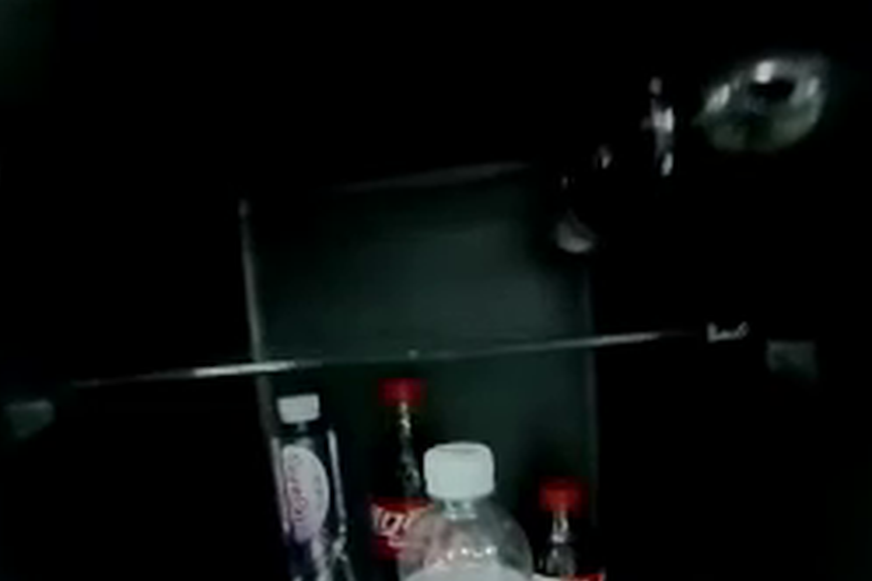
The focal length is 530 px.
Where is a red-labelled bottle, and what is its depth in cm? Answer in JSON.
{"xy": [397, 484], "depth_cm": 37.2}
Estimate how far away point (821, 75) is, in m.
0.12
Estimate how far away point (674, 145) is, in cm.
15.7
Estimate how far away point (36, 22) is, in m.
0.16
